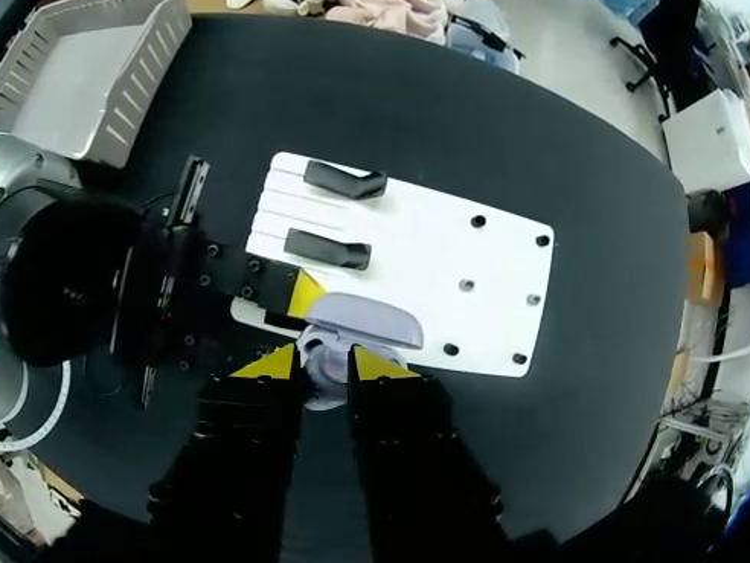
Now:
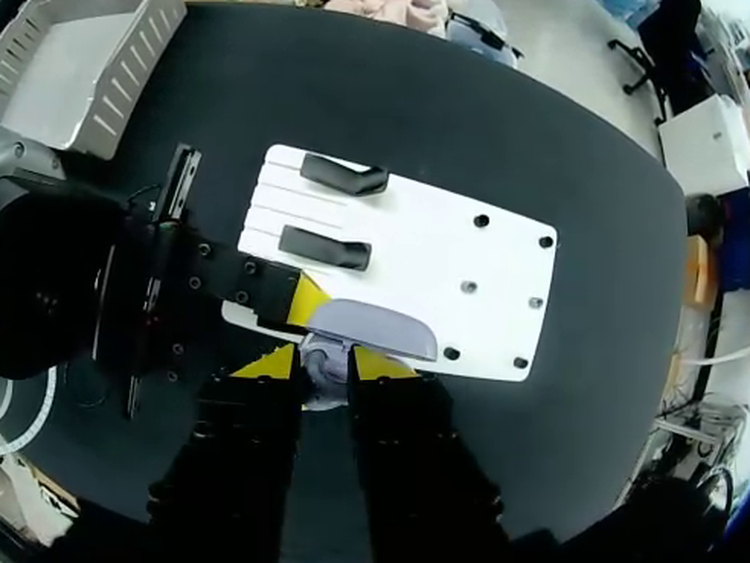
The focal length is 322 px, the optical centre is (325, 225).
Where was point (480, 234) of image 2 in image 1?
[478, 234]
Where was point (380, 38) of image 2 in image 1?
[379, 47]
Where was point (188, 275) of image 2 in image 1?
[199, 273]
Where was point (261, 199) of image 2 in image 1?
[267, 204]
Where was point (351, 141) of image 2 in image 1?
[352, 147]
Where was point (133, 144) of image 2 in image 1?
[144, 153]
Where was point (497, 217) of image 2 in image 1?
[494, 217]
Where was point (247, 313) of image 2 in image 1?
[253, 308]
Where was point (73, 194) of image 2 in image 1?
[94, 202]
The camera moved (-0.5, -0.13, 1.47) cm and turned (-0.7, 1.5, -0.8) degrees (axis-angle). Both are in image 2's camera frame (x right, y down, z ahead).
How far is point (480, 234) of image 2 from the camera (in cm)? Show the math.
Same point in image 1: (478, 234)
Lens distortion: too large to triangulate
Depth by eye ≈ 26.9 cm
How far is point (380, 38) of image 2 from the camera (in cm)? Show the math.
Same point in image 1: (379, 47)
Lens distortion: too large to triangulate
Depth by eye ≈ 31.0 cm
